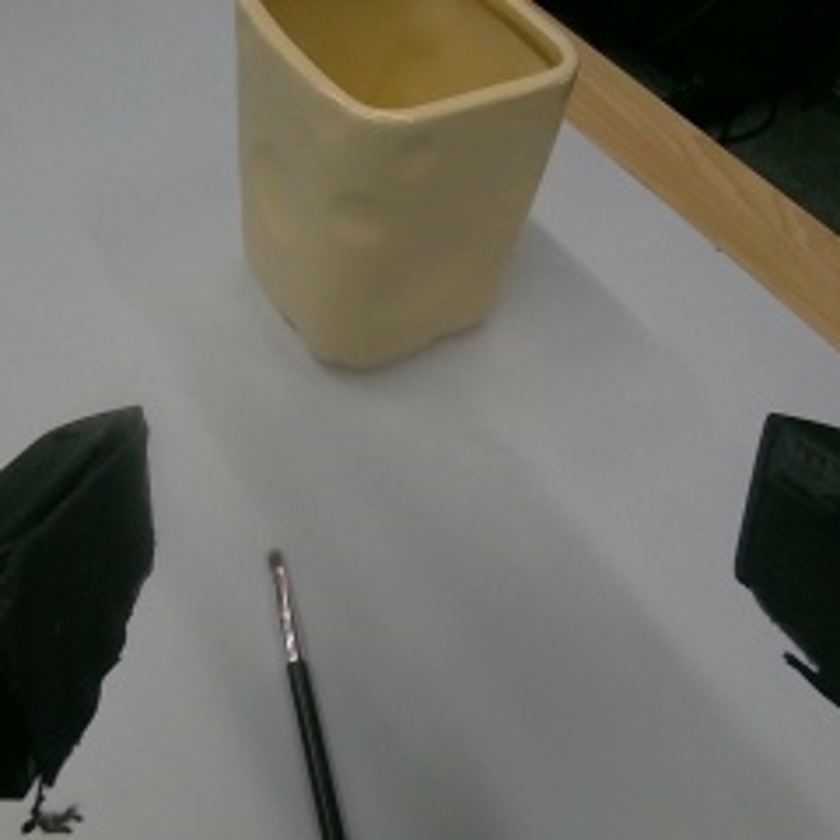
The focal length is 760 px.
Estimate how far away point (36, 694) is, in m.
0.067
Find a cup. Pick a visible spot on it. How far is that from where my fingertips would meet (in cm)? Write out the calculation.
Where the fingertips would meet: at (429, 463), depth ≈ 11.2 cm
Cup: at (414, 124), depth ≈ 19.5 cm
Forward = object depth - fingertip depth = 19.5 - 11.2 = 8.3 cm
Right of the fingertips ≈ 0.3 cm
Down from the fingertips ≈ -8.2 cm
Straight-line distance = sqrt(forward^2 + right^2 + down^2) = sqrt(8.3^2 + 0.3^2 + (-8.2)^2) = 11.7 cm
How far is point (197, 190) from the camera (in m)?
0.332
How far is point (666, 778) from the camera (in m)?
0.216
